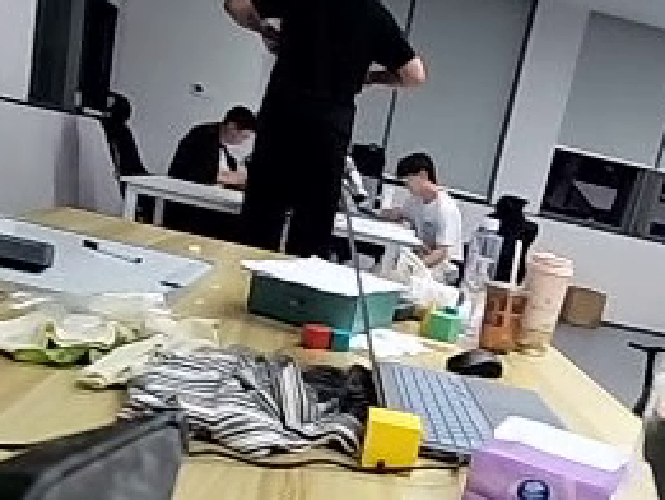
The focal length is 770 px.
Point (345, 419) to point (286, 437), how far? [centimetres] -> 7.4 centimeters
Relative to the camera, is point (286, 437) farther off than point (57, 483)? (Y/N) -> Y
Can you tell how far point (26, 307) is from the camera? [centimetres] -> 86.8 centimeters
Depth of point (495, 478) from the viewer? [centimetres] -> 56.4 centimeters
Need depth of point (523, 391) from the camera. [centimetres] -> 92.1 centimeters
